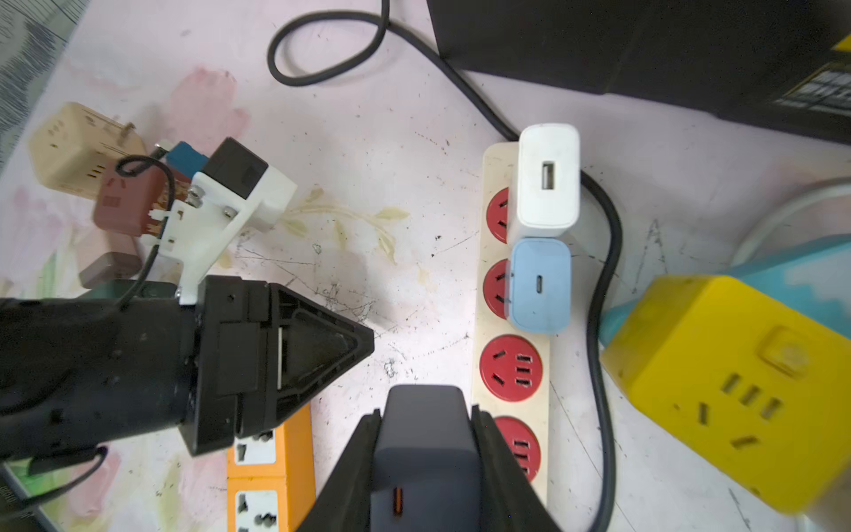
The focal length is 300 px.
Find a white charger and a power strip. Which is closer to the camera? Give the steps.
White charger: at (545, 183), depth ≈ 13.8 cm
Power strip: at (509, 353), depth ≈ 18.2 cm
Depths: 13.8 < 18.2
Answer: white charger
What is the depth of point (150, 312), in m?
0.13
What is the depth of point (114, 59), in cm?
34.5
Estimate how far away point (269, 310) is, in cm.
14.9
